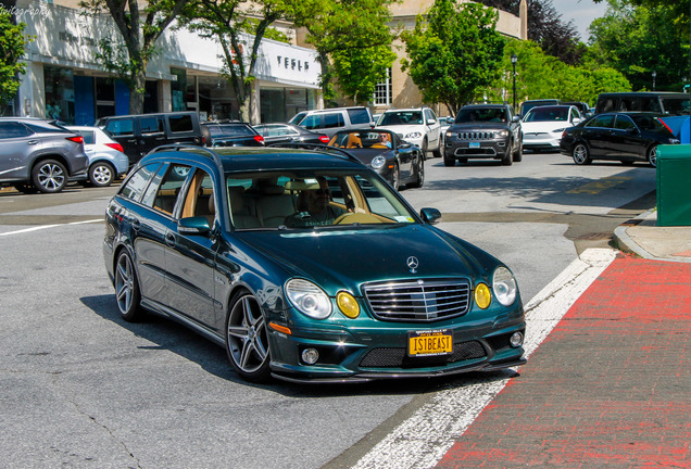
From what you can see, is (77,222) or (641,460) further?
(77,222)

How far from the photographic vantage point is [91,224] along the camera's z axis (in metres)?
15.4

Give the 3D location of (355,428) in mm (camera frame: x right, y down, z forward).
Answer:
(57, 1079, 5133)

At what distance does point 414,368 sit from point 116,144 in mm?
20347

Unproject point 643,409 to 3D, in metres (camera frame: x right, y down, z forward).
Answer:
(1.72, 1.01, 5.32)

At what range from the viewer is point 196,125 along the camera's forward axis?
88.9 ft

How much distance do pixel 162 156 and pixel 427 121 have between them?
2648 cm

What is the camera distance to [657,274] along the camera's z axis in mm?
10031

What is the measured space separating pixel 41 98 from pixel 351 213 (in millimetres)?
28207

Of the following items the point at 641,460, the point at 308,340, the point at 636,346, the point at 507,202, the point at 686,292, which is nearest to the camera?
the point at 641,460

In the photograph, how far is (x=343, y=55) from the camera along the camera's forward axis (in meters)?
65.6

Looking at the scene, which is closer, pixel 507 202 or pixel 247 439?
pixel 247 439

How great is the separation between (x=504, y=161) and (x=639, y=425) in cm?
2363

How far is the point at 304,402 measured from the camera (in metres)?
5.66

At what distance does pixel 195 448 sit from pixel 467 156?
79.8ft

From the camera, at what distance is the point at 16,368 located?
6531mm

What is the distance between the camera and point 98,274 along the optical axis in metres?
10.6

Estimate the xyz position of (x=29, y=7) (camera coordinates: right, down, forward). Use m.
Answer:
(-10.75, -7.75, 31.44)

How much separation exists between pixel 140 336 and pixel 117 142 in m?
18.7

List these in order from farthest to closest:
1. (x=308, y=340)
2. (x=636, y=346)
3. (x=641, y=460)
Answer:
(x=636, y=346) → (x=308, y=340) → (x=641, y=460)

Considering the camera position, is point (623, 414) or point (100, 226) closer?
point (623, 414)

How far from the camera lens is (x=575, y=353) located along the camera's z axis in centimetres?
677

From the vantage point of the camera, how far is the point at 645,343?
7004mm
